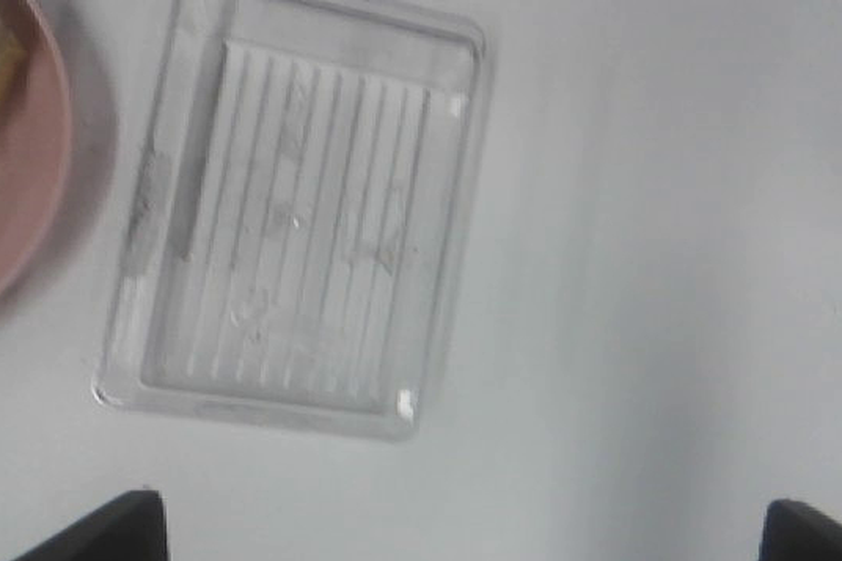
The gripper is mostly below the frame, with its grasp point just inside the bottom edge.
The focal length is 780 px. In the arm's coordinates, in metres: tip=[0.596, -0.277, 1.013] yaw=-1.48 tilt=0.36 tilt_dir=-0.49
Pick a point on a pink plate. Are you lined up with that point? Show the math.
Pink plate: pixel (18, 165)
Where the gripper would land: (343, 377)
Error right in the image ≈ -0.140 m
Error up in the image ≈ 0.095 m
Image right, in the arm's axes = (cos(yaw), sin(yaw)) = (cos(-1.48), sin(-1.48)) = (0.091, -0.996)
Image up, in the arm's axes = (-sin(yaw), cos(yaw)) = (0.996, 0.091)
Move = error right · image right + error up · image up = -0.140 · (0.091, -0.996) + 0.095 · (0.996, 0.091) = (0.082, 0.148) m
Goal = tip + move = (0.596, -0.277) + (0.082, 0.148) = (0.678, -0.129) m
Length of the move = √(0.082² + 0.148²) = 0.169 m
Lined up (within 0.02 m)? 0.169 ≥ 0.02, so no
